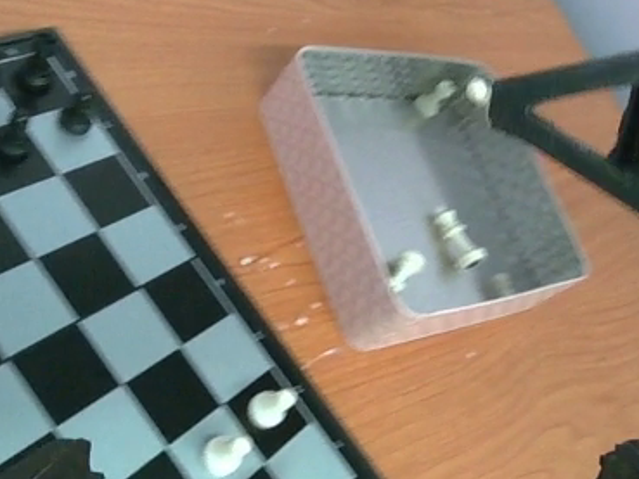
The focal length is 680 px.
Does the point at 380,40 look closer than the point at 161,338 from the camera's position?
No

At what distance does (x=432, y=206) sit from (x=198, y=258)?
187 millimetres

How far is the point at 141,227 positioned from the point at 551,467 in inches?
10.97

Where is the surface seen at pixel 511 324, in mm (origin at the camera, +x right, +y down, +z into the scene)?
(128, 56, 445)

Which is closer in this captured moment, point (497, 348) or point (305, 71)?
point (305, 71)

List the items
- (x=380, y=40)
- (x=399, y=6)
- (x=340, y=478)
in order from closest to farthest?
(x=340, y=478) < (x=380, y=40) < (x=399, y=6)

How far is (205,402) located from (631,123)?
8.49 inches

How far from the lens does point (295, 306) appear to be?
0.364 metres

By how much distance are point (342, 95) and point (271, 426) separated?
0.241m

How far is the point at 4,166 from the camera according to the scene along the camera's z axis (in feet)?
0.978

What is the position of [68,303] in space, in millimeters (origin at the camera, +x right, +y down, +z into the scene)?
(-104, 27, 285)

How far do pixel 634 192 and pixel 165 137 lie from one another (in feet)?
0.784

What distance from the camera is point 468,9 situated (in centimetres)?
61.2

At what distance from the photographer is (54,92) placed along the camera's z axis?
12.95 inches

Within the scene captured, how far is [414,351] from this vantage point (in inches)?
15.43

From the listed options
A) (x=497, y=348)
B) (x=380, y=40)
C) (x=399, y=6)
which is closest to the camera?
(x=497, y=348)

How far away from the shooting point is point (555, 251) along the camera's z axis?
451 mm

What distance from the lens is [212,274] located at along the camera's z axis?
1.076ft

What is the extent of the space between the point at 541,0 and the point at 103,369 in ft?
1.999

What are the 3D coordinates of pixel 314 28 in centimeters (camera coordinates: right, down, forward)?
(-0.3, -15.0, 48.2)

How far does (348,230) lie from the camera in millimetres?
357

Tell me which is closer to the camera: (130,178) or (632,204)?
(632,204)

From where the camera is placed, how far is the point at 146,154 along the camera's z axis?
0.340m
